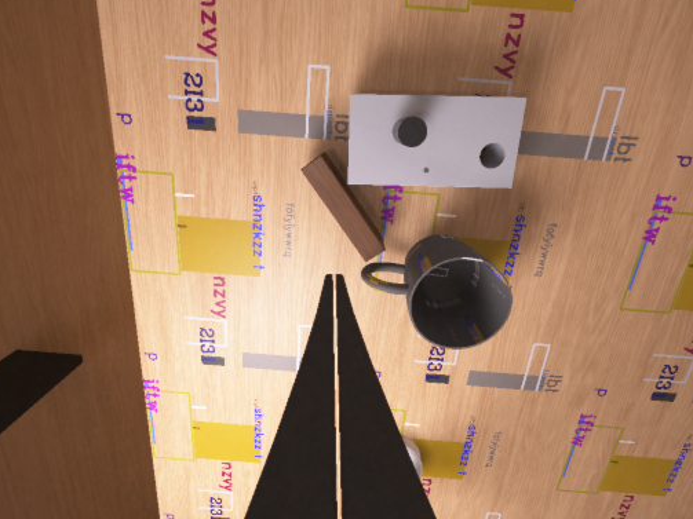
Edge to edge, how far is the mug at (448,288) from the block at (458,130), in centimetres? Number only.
5.2
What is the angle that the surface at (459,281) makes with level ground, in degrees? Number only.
1
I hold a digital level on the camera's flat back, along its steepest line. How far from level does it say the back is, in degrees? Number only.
20
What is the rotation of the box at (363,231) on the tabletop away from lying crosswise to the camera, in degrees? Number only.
56
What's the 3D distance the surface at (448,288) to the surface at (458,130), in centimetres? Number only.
16.8
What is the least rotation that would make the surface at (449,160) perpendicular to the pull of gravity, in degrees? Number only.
0
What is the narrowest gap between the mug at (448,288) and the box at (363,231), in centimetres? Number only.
0.5
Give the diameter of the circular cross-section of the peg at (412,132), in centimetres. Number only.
2.1
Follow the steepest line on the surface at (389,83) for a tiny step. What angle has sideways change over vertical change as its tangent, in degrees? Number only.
90
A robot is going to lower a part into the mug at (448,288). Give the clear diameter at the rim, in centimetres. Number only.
8.3
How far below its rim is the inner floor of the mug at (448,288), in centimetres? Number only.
8.2
